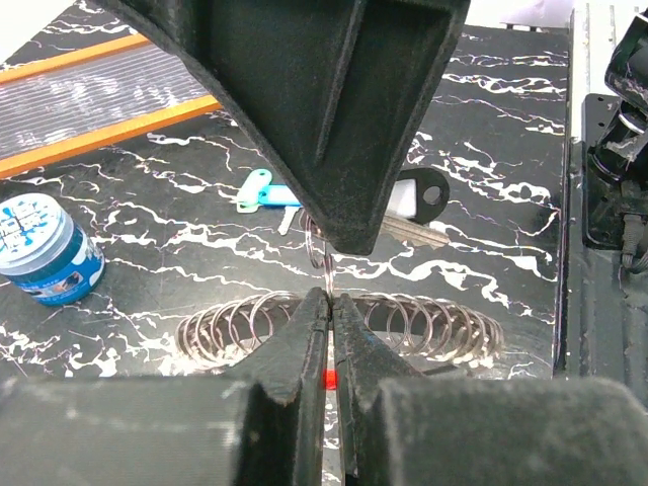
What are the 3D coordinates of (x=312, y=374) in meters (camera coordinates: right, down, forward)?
(-0.002, 0.024, 0.081)

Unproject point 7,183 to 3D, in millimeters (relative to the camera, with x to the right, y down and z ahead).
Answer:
(-325, -61, 456)

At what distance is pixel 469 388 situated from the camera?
0.03m

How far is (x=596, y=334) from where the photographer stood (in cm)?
31.8

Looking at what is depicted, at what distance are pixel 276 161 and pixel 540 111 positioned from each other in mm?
429

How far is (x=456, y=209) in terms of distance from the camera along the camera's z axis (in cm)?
39.2

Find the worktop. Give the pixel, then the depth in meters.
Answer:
[483,132], 0.445 meters

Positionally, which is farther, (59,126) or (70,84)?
(70,84)

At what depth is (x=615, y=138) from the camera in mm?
368

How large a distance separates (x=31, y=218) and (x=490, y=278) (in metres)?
0.36

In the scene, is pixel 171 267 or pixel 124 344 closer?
pixel 124 344

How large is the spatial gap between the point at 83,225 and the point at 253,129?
1.203 feet

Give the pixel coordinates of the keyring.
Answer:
(328, 265)

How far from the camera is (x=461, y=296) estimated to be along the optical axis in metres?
0.34

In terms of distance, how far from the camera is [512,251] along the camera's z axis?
36.2cm

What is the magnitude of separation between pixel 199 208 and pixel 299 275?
124 mm

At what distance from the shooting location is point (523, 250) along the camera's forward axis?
1.185 ft

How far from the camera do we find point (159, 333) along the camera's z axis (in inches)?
13.61

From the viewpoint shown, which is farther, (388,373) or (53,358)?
(53,358)
